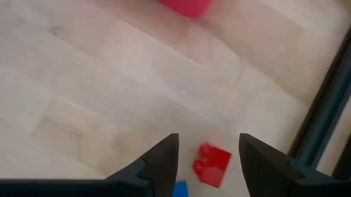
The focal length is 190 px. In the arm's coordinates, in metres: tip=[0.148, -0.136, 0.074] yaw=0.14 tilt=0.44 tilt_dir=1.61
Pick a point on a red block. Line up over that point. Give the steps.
Red block: at (212, 164)
Spot straight below the gripper: (197, 132)
Offset right in the picture ≈ 0.012 m
Offset up in the picture ≈ -0.029 m
Picture right, in the arm's axes = (cos(yaw), sin(yaw)) = (cos(0.14), sin(0.14)) = (0.990, 0.140)
Picture up, in the arm's axes = (-sin(yaw), cos(yaw)) = (-0.140, 0.990)
Move = offset right × picture right + offset up × picture up = 0.012 × (0.990, 0.140) + (-0.029) × (-0.140, 0.990) = (0.016, -0.027) m
New position = tip + move = (0.148, -0.136) + (0.016, -0.027) = (0.164, -0.163) m
Distance to move = √(0.016² + (-0.027)²) = 0.031 m
Lined up to begin with (within 0.02 m)? 0.031 ≥ 0.02, so no
